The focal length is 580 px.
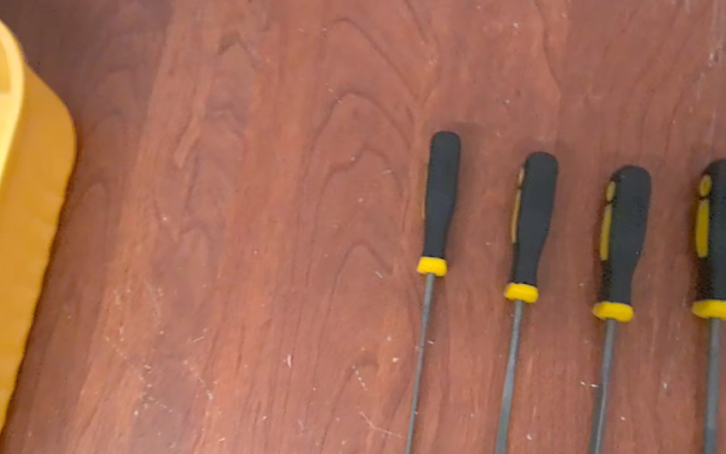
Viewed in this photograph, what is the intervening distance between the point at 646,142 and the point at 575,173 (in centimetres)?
3.4

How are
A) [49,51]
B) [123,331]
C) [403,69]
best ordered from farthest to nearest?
[49,51], [403,69], [123,331]

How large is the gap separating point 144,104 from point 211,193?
0.208 feet

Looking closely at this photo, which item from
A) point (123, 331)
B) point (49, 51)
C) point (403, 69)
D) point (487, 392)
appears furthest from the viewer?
point (49, 51)

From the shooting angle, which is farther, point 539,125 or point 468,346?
point 539,125

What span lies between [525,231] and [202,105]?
0.564ft

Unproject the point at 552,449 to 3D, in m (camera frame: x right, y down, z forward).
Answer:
(0.077, 0.086, 0.244)

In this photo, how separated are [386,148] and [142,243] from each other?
13.0 centimetres

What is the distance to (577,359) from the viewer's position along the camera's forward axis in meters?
0.253

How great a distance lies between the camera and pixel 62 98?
0.310m

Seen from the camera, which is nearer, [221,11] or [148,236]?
[148,236]

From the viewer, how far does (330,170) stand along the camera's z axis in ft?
0.932

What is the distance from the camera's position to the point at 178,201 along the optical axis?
0.942 ft

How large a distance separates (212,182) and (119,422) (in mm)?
117

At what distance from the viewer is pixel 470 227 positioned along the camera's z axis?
271 millimetres

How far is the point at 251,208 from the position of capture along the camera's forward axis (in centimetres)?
28.3

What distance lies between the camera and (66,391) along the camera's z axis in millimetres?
267

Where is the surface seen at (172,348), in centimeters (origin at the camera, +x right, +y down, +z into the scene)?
(-9.2, 5.4, 26.8)

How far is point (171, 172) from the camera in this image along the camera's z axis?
11.49 inches

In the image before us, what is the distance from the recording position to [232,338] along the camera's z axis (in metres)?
0.267

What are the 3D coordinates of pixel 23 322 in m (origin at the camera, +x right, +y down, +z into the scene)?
(-0.166, 0.043, 0.268)

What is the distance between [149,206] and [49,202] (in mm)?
48

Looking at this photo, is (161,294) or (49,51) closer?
(161,294)
